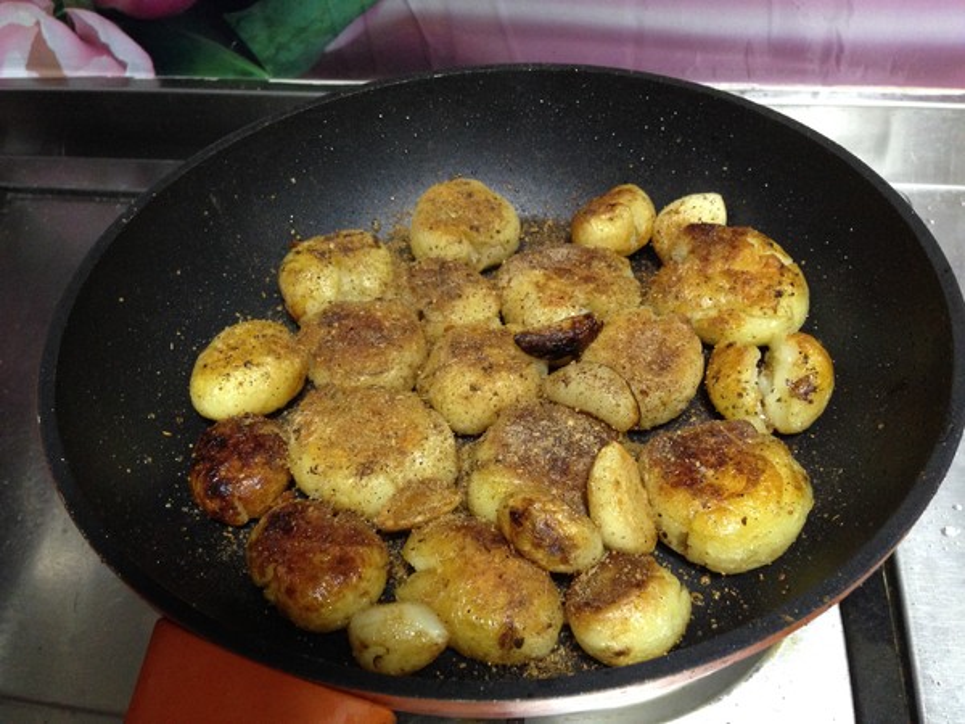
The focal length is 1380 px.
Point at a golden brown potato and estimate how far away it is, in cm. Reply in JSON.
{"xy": [373, 454], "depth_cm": 39.0}
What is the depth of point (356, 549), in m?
0.369
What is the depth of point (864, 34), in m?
0.484
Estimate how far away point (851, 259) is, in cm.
42.6
